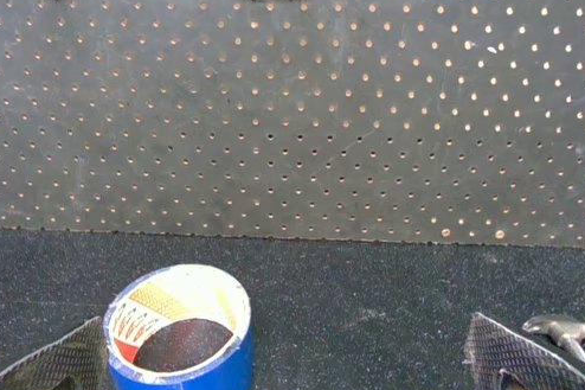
(1) From the camera's view, does putting your hand on the left side of the hammer seen at (x=569, y=332) and pushing move the hammer seen at (x=569, y=332) toward the blue tape roll seen at (x=203, y=388)?
Solution: no
(2) Suppose another picture is butted against this photo's left edge. Is the pegboard seen at (x=437, y=113) nearer that shared border than the opposite edge?
Solution: no
(3) Which direction, as seen by the camera, would carry the hammer seen at (x=569, y=332) toward the blue tape roll seen at (x=203, y=388) rather than away from it: left or right?
Solution: left
